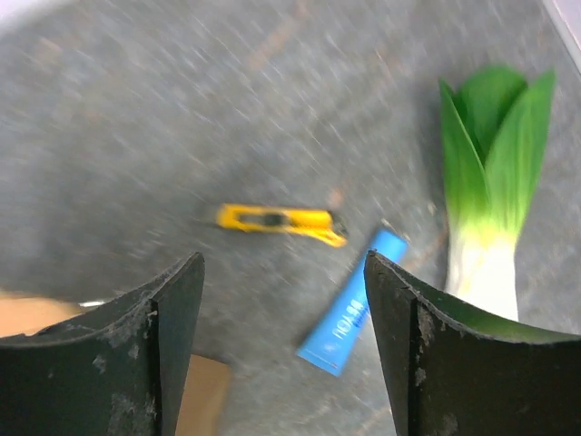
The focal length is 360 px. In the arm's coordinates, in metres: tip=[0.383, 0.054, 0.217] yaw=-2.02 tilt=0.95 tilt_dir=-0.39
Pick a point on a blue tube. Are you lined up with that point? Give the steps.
Blue tube: at (328, 347)
Going straight down, the gripper lands at: (302, 250)
Gap right in the image ≈ 0.024 m
Gap up in the image ≈ -0.094 m
Image right, in the arm's axes = (cos(yaw), sin(yaw)) = (cos(-2.02), sin(-2.02)) = (-0.434, -0.901)
Image up, in the arm's axes = (-sin(yaw), cos(yaw)) = (0.901, -0.434)
Move = gap right × image right + gap up × image up = 0.024 × (-0.434, -0.901) + (-0.094) × (0.901, -0.434) = (-0.095, 0.019) m
Target = tip + move = (0.383, 0.054) + (-0.095, 0.019) = (0.288, 0.073) m
Length of the move = √((-0.095)² + 0.019²) = 0.097 m
Lined up (within 0.02 m)? 0.097 ≥ 0.02, so no
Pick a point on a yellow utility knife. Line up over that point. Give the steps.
Yellow utility knife: at (320, 224)
Going straight down, the gripper lands at: (302, 250)
Gap right in the image ≈ 0.018 m
Gap up in the image ≈ 0.025 m
Image right, in the arm's axes = (cos(yaw), sin(yaw)) = (cos(-2.02), sin(-2.02)) = (-0.434, -0.901)
Image up, in the arm's axes = (-sin(yaw), cos(yaw)) = (0.901, -0.434)
Move = gap right × image right + gap up × image up = 0.018 × (-0.434, -0.901) + 0.025 × (0.901, -0.434) = (0.015, -0.027) m
Target = tip + move = (0.383, 0.054) + (0.015, -0.027) = (0.398, 0.027) m
Length of the move = √(0.015² + (-0.027)²) = 0.031 m
Lined up already (within 0.02 m)? 0.031 ≥ 0.02, so no
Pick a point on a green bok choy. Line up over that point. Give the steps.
Green bok choy: at (495, 122)
Going straight down, the gripper lands at: (302, 250)
Gap right in the image ≈ 0.163 m
Gap up in the image ≈ 0.105 m
Image right, in the arm's axes = (cos(yaw), sin(yaw)) = (cos(-2.02), sin(-2.02)) = (-0.434, -0.901)
Image up, in the arm's axes = (-sin(yaw), cos(yaw)) = (0.901, -0.434)
Move = gap right × image right + gap up × image up = 0.163 × (-0.434, -0.901) + 0.105 × (0.901, -0.434) = (0.024, -0.192) m
Target = tip + move = (0.383, 0.054) + (0.024, -0.192) = (0.407, -0.138) m
Length of the move = √(0.024² + (-0.192)²) = 0.193 m
Lined up already (within 0.02 m)? 0.193 ≥ 0.02, so no
